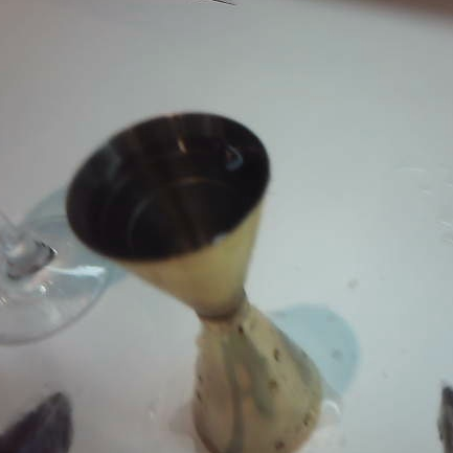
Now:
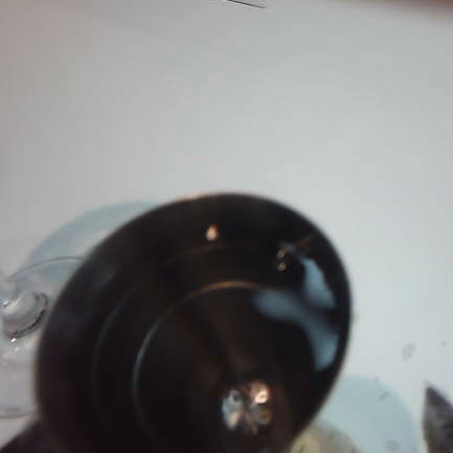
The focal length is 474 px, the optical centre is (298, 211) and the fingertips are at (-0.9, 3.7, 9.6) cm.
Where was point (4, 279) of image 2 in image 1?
[11, 226]
